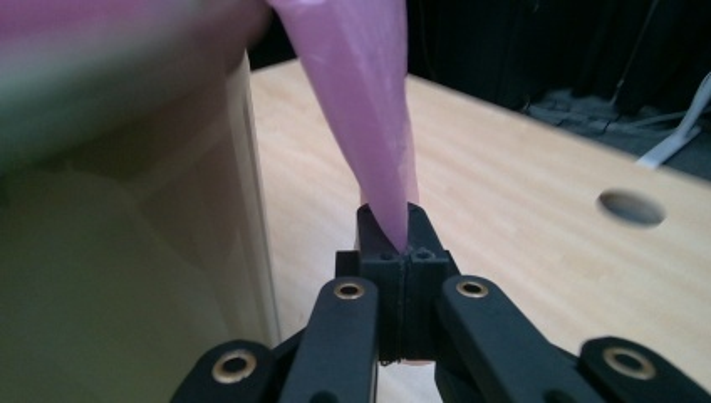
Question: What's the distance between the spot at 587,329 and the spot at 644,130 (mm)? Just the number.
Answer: 1897

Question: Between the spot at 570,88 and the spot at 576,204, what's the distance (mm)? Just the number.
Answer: 2021

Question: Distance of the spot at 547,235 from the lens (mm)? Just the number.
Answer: 294

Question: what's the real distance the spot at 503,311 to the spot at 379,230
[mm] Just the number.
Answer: 38

